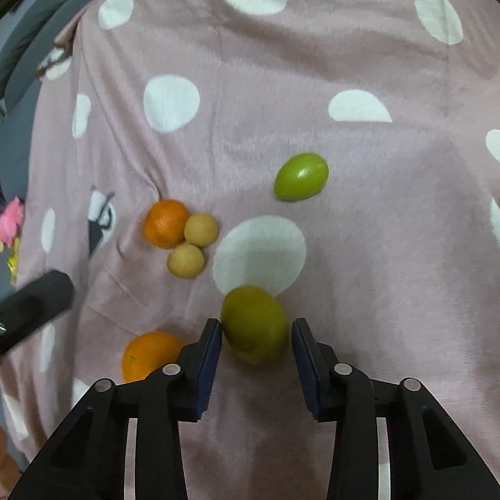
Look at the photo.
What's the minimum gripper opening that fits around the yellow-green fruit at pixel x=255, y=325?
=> ~3.0 cm
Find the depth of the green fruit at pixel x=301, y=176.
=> ~16.0 cm
